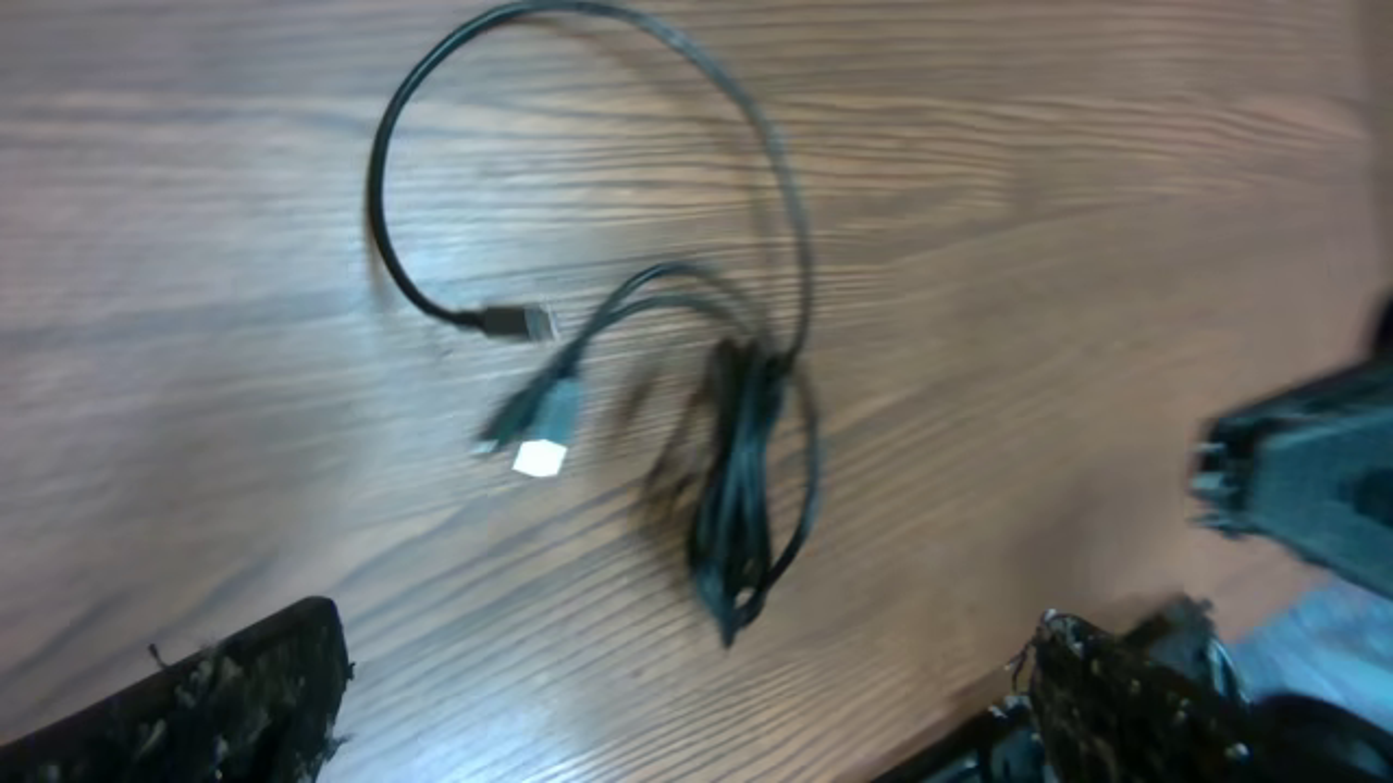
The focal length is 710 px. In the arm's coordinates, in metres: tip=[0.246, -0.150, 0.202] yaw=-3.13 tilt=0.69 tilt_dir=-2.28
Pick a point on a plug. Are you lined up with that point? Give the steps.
Plug: at (540, 453)
Where the gripper would land if lowered vertically: (442, 493)
Error right in the image ≈ 0.036 m
Error up in the image ≈ 0.016 m
Image right, in the arm's axes = (cos(yaw), sin(yaw)) = (cos(-3.13), sin(-3.13)) = (-1.000, -0.012)
Image up, in the arm's axes = (-sin(yaw), cos(yaw)) = (0.012, -1.000)
Move = error right * image right + error up * image up = 0.036 * (-1.000, -0.012) + 0.016 * (0.012, -1.000) = (-0.036, -0.016) m
Target = tip + move = (0.246, -0.150) + (-0.036, -0.016) = (0.210, -0.166) m
Distance to move = sqrt((-0.036)^2 + (-0.016)^2) = 0.039 m
Lined up (within 0.02 m)? 0.039 >= 0.02, so no
